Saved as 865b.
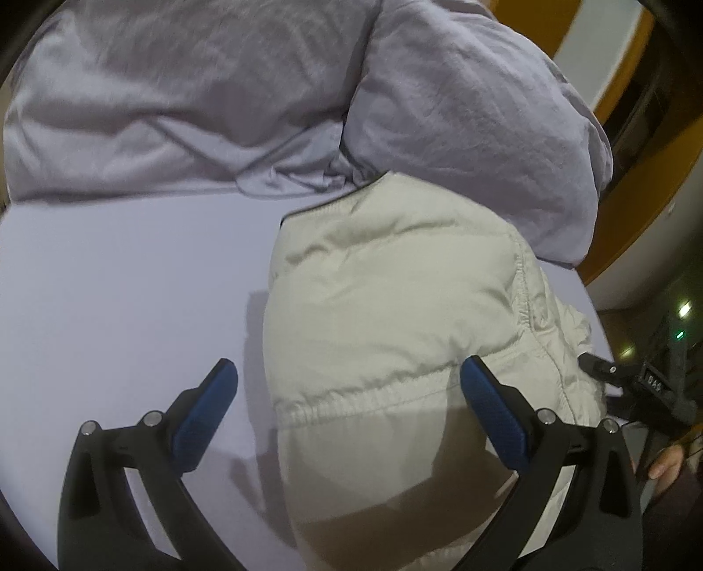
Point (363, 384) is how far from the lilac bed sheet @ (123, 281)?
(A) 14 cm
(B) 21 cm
B
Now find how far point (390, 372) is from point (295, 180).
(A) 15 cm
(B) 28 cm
B
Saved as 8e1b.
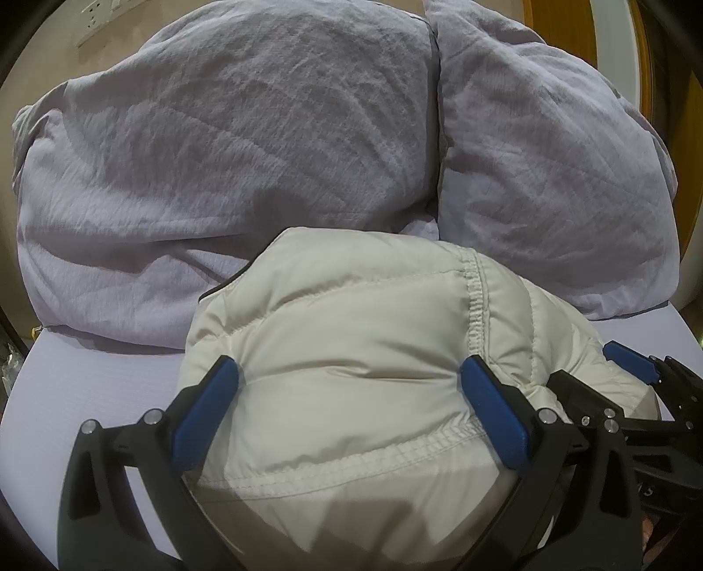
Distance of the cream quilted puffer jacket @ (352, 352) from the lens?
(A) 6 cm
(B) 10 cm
B
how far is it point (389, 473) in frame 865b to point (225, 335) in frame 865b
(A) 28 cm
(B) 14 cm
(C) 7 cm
B
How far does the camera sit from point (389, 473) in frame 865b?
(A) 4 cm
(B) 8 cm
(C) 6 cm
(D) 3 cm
B
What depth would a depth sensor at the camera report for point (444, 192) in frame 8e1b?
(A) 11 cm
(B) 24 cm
B
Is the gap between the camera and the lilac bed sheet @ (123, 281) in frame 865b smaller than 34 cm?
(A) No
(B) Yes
B
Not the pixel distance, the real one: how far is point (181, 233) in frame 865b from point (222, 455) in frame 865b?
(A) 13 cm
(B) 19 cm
B
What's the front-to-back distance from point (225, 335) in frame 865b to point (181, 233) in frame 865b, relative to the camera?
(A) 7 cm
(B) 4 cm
B
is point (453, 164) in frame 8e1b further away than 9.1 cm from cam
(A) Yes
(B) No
A
